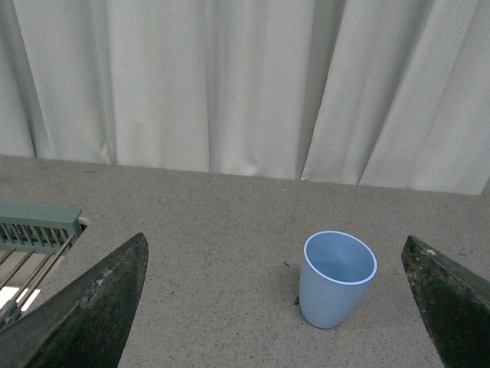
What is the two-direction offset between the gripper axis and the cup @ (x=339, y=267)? 0.112 meters to the right, then 0.212 meters down
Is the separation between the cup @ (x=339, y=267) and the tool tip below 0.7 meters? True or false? true
